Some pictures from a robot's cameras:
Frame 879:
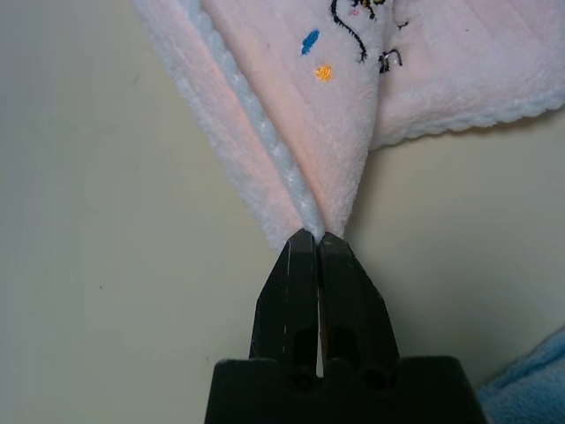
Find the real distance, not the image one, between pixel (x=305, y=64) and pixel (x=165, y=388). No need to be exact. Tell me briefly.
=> Between pixel (x=305, y=64) and pixel (x=165, y=388), the distance is 6 inches.
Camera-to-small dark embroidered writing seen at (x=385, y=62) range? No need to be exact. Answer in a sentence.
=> In camera coordinates, the small dark embroidered writing seen at (x=385, y=62) has a depth of 6 inches.
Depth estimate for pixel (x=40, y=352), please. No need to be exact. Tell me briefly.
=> Pixel (x=40, y=352) has a depth from the camera of 6 inches.
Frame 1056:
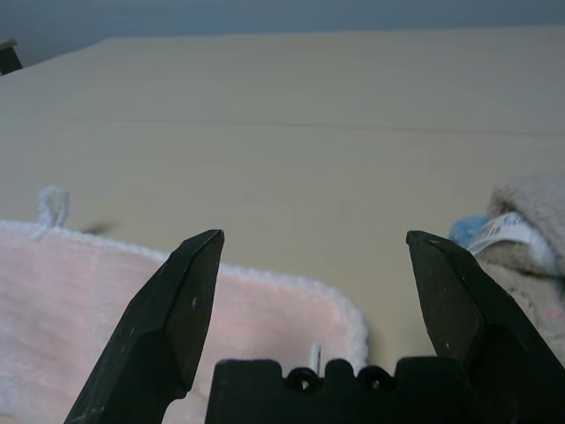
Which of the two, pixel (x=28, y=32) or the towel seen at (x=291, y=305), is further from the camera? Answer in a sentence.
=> Of pixel (x=28, y=32) and the towel seen at (x=291, y=305), the one sitting further away is pixel (x=28, y=32).
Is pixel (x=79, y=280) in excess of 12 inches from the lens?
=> nope
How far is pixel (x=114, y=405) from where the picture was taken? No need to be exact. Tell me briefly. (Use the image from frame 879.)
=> Pixel (x=114, y=405) is at a depth of 5 inches.
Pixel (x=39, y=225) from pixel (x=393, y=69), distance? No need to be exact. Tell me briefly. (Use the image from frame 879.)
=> The straight-line distance between pixel (x=39, y=225) and pixel (x=393, y=69) is 6 inches.
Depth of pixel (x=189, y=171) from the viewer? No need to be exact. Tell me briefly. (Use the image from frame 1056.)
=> Pixel (x=189, y=171) sits 14 inches from the camera.
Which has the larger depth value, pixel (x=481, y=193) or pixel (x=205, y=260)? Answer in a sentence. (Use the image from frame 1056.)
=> In terms of distance to the camera, between pixel (x=481, y=193) and pixel (x=205, y=260) the larger belongs to pixel (x=481, y=193).
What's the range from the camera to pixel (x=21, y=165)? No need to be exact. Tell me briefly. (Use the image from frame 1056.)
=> Pixel (x=21, y=165) is at a depth of 16 inches.
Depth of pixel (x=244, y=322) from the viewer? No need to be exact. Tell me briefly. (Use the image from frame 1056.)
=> The camera sees pixel (x=244, y=322) at a depth of 8 inches.
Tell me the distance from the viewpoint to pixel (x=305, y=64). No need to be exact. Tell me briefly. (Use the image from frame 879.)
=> The camera is separated from pixel (x=305, y=64) by 5 inches.
